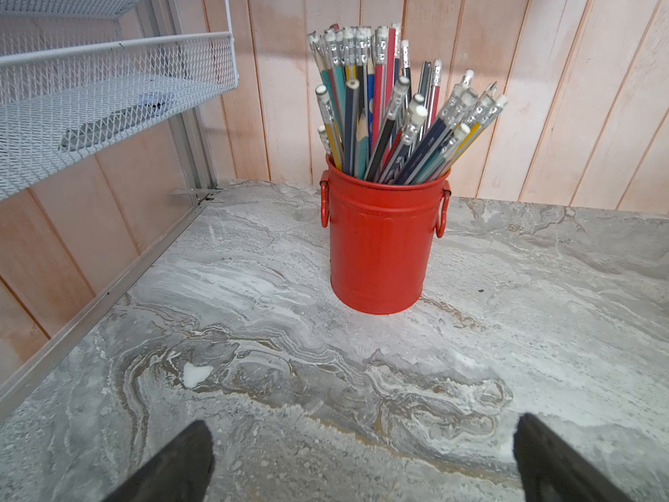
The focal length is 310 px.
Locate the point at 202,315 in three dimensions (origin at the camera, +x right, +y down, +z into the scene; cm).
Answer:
(-11.0, 5.2, 27.3)

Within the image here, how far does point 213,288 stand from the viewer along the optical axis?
298 millimetres

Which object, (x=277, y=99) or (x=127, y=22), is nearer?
(x=127, y=22)

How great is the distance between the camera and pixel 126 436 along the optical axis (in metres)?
0.20

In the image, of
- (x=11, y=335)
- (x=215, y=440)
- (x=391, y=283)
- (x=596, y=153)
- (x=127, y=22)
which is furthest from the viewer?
(x=596, y=153)

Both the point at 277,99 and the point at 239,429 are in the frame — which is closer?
the point at 239,429

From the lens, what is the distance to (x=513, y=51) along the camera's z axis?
36.4 cm

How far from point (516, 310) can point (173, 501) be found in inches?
10.97

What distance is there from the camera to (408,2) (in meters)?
0.36

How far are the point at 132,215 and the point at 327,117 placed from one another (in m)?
0.32

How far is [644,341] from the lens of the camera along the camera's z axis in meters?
0.24

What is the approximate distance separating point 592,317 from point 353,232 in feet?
0.76

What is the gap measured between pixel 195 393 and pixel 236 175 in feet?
1.17

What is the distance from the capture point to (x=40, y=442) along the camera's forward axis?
19.8cm

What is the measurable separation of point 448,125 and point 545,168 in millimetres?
355

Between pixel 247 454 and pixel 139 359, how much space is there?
0.11m

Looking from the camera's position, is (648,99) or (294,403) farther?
(648,99)

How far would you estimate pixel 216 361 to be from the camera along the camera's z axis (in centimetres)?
23.7

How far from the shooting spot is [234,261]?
1.074ft

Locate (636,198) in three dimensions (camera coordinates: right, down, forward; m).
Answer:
(0.450, -0.073, 0.420)

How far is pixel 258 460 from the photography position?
18.4 cm

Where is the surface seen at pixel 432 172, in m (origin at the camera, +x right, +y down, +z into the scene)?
(0.065, -0.048, 0.198)

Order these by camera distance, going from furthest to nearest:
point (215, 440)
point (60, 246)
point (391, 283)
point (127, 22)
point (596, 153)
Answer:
point (596, 153) > point (127, 22) > point (60, 246) > point (391, 283) > point (215, 440)
